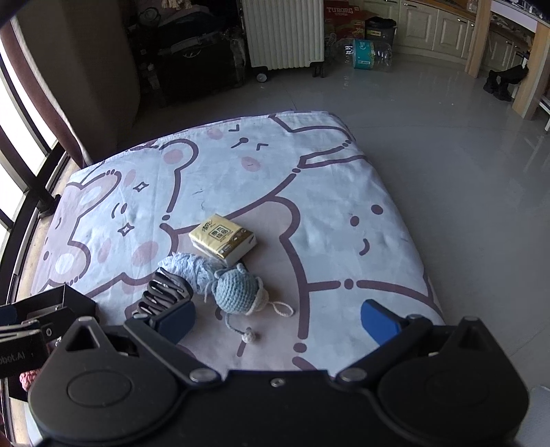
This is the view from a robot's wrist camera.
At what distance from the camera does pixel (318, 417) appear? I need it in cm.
Around 4.3 cm.
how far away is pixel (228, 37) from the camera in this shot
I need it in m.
Approximately 0.836 m.
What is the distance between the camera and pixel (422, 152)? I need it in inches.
That's 27.4 in.
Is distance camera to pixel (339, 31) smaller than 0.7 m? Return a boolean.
False
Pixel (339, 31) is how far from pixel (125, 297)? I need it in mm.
About 1526 mm.
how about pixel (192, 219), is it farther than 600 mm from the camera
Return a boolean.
False
